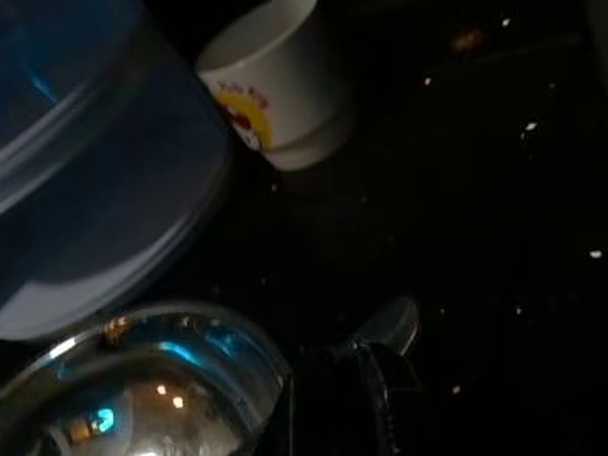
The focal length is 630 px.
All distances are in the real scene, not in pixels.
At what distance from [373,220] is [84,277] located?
0.678 ft

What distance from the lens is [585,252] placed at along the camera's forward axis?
0.880 ft

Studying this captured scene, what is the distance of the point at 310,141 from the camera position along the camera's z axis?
41.8 cm

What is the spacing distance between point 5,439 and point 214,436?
0.097 metres

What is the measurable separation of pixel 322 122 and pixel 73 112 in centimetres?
15.8

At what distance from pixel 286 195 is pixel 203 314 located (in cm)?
19.7

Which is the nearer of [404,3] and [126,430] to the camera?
[126,430]

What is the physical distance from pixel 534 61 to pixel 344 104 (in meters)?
0.120

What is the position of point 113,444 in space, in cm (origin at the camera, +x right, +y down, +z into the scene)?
(-7.4, 8.5, 23.5)

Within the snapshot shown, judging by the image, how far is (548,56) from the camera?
39.0 cm

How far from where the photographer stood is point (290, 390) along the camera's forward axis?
89mm

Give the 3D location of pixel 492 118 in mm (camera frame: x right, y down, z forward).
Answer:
(110, -64, 370)

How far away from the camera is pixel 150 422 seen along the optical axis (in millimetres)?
233

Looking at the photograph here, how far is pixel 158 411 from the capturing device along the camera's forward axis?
0.767 feet

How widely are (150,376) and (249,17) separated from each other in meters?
0.282

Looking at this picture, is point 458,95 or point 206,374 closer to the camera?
point 206,374

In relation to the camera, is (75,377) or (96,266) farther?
(96,266)

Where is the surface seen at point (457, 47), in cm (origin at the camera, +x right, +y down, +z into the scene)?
(9.8, -11.5, 41.0)

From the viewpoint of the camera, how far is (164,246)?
41.9cm

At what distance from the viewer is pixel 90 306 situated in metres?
0.410

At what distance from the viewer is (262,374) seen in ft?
0.644
